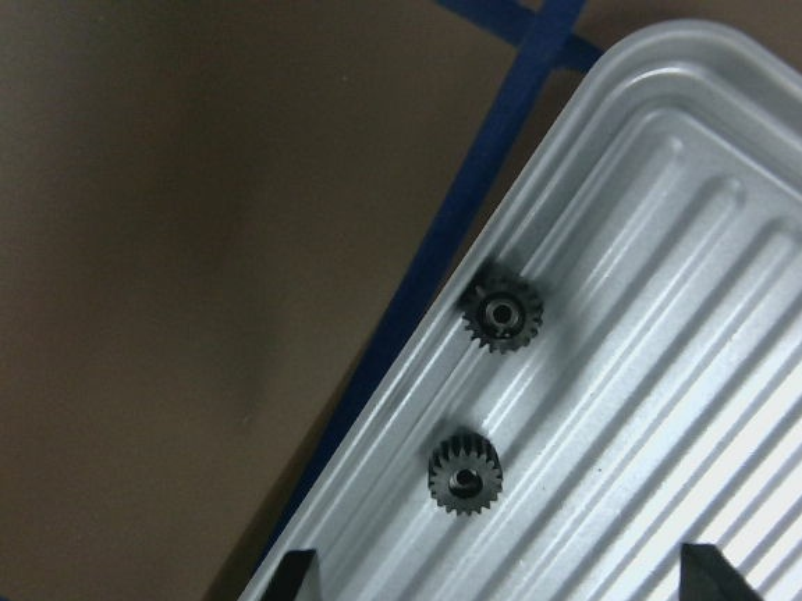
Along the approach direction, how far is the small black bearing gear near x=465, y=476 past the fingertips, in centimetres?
The small black bearing gear near x=465, y=476 is 3.1 cm ahead.
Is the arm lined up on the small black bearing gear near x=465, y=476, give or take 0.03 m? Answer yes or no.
Yes.
